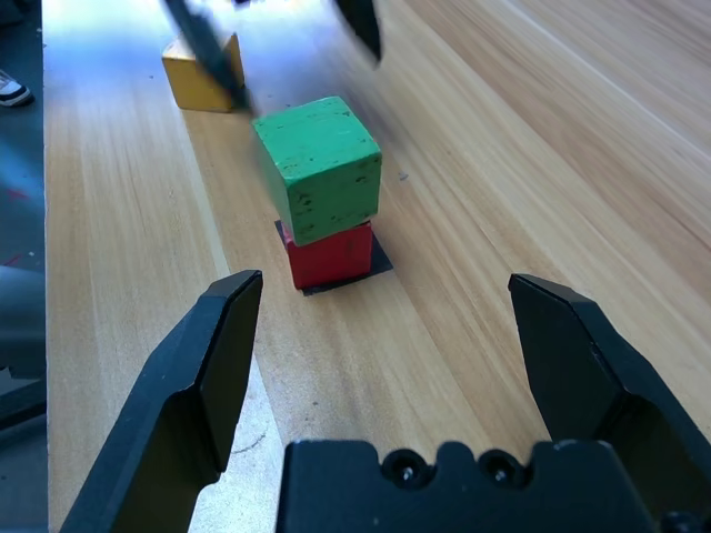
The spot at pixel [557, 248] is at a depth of 9.3 inches.
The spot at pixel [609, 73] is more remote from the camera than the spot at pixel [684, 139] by 1.8 inches.
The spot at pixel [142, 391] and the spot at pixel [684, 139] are 13.6 inches apart.
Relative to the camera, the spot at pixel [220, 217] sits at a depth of 10.1 inches.
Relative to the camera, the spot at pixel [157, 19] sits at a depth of 15.6 inches.
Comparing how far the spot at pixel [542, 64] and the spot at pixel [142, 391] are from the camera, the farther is the spot at pixel [542, 64].
